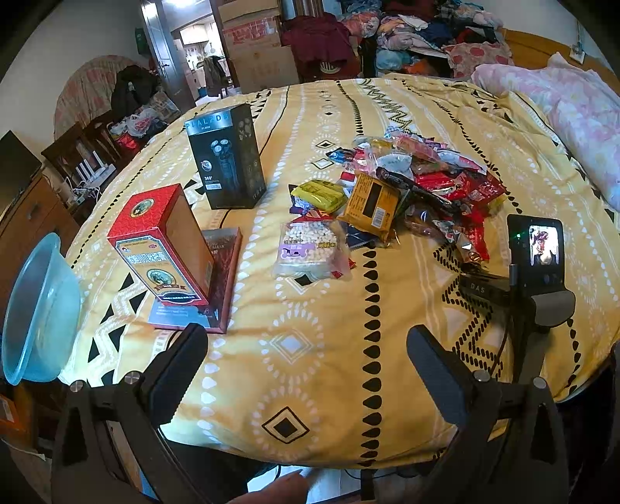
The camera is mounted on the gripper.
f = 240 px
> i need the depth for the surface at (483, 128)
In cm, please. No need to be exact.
Close to 51 cm.
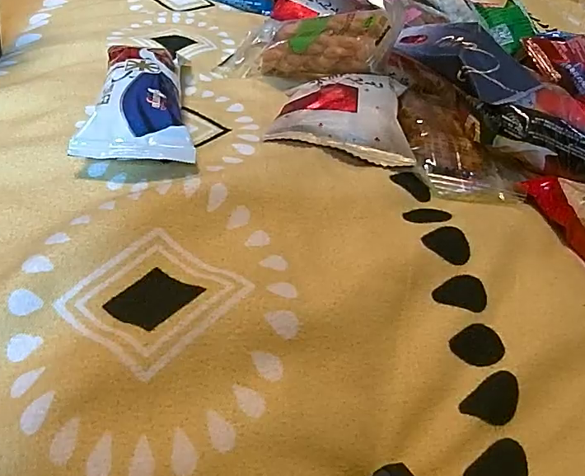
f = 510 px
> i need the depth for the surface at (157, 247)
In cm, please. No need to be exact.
Close to 14 cm.
